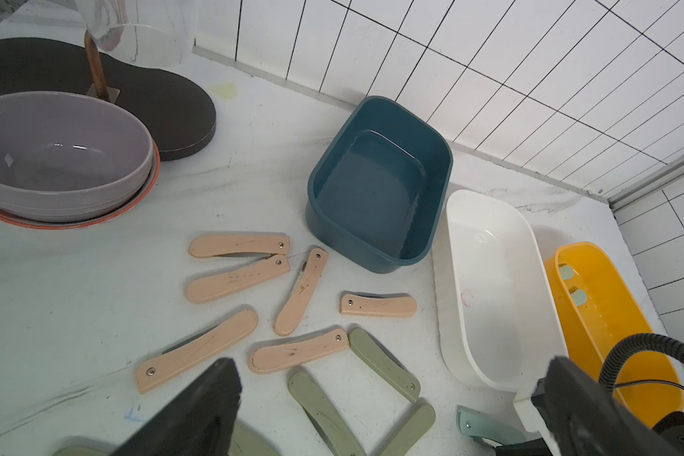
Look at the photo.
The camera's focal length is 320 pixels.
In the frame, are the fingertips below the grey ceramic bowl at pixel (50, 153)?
yes
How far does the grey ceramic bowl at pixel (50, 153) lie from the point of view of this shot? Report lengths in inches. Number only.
10.9
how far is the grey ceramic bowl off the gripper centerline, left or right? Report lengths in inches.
11.5 to the left
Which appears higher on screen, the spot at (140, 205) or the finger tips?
the spot at (140, 205)
